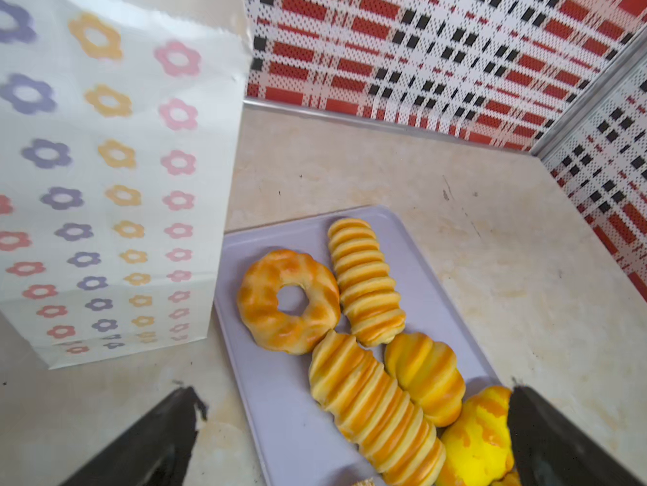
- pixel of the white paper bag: x=56, y=159
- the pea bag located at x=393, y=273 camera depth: pea bag not found
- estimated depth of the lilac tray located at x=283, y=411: 30.6 cm
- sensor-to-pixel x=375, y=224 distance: 46.4 cm
